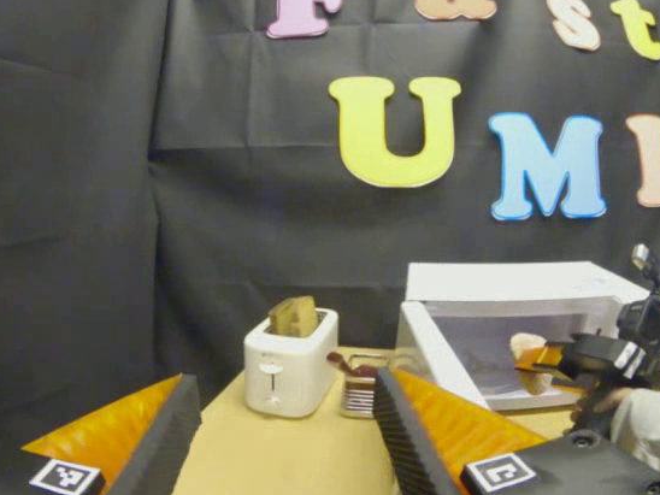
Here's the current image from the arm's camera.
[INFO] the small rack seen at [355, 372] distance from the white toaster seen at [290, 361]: 4.7 inches
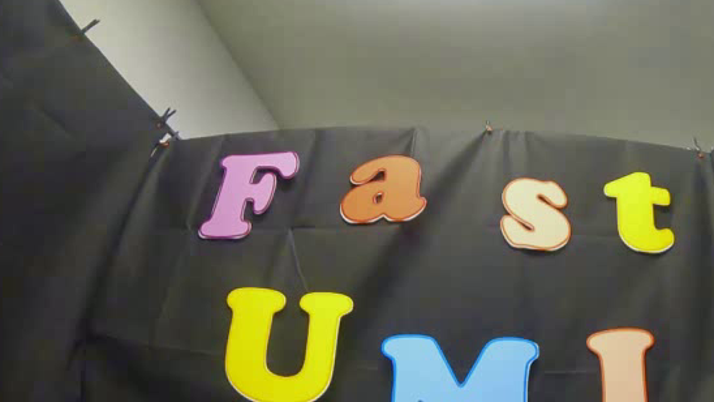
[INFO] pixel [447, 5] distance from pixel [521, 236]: 61.0 inches
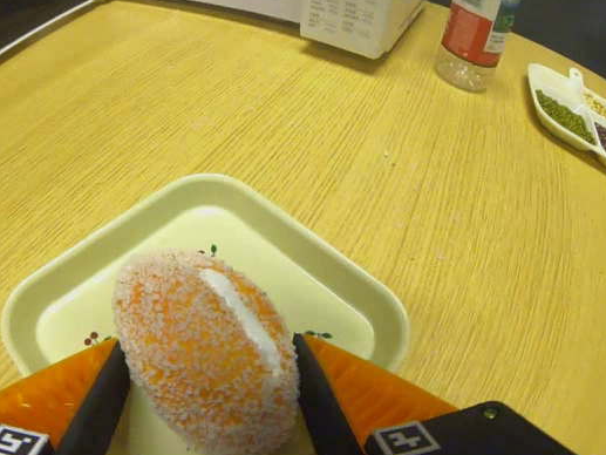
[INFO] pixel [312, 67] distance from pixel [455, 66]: 5.5 inches
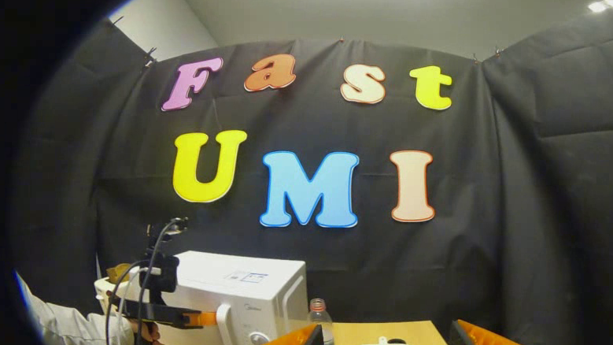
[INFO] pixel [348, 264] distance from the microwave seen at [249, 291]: 19.2 inches
